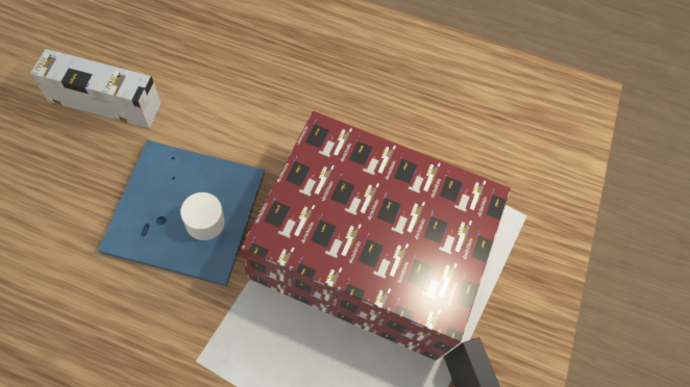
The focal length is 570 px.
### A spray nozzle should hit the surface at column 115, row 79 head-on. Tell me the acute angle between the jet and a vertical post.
around 0°

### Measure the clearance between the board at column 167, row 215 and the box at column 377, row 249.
around 2 cm

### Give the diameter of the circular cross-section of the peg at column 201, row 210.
around 5 cm

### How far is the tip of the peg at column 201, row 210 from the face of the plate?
around 4 cm

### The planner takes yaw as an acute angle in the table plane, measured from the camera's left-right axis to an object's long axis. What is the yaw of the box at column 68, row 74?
around 14°

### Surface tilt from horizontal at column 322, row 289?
around 90°

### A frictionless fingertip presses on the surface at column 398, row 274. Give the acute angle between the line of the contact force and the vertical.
around 0°

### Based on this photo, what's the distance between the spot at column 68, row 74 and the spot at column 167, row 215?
around 23 cm

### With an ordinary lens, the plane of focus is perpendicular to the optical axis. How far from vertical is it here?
around 63°

